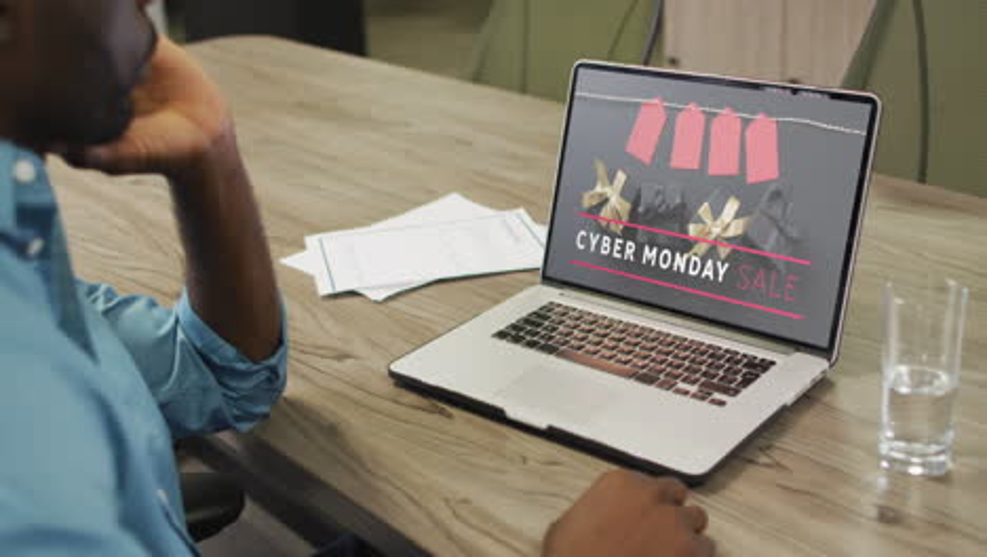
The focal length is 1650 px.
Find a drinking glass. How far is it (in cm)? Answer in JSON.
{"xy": [920, 374], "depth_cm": 133.6}
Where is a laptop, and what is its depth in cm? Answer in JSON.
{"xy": [673, 269], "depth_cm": 150.9}
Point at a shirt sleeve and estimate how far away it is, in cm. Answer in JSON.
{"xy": [192, 363], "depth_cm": 145.6}
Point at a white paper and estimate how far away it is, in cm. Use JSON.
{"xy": [408, 218], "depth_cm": 184.2}
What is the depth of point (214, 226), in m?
1.428
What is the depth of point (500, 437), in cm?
138.8
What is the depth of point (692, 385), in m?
1.404
